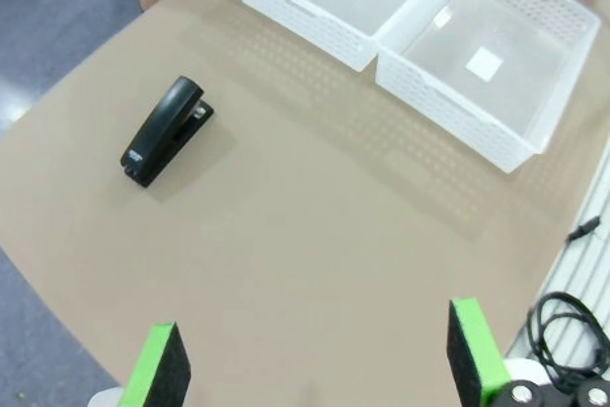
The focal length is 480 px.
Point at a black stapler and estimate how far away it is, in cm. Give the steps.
Pixel: (181, 113)
Endpoints: (127, 175), (200, 89)
Size in pixels = sqrt((200 - 127)**2 + (175 - 89)**2) = 113 px
Actual size ~ 11.7 cm
Depth = focal length * actual size / size in pixels = 480 * 11.7 / 113 = 49.7 cm
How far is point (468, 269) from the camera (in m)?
0.467
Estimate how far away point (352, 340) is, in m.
0.441
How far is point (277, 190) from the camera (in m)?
0.506
